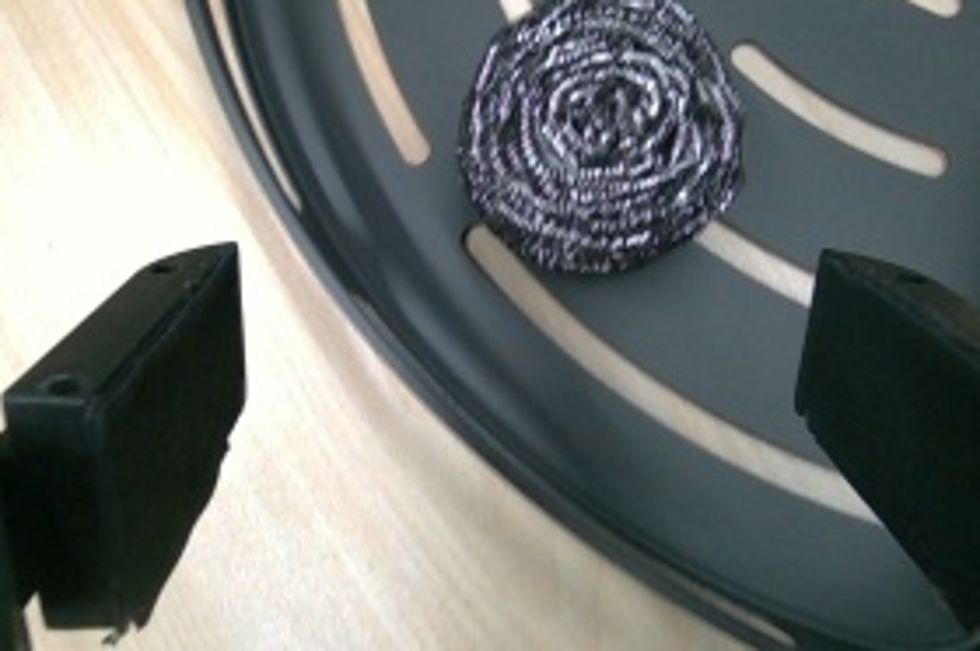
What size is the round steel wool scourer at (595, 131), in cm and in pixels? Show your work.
Physical size ≈ 5.6 cm
Edge pixels: (466, 187), (726, 75)
Size in pixels = √((726 - 466)² + (187 - 75)²) = 283 px
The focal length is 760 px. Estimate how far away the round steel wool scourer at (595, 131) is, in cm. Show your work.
Depth = focal length · physical size / size in pixels = 760 · 5.6 / 283 = 15.0 cm
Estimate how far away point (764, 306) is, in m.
0.178
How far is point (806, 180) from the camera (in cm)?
18.2
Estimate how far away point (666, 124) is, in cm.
14.7
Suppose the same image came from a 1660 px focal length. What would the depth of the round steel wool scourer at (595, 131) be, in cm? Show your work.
Depth = focal length · physical size / size in pixels = 1660 · 5.6 / 283 = 32.8 cm
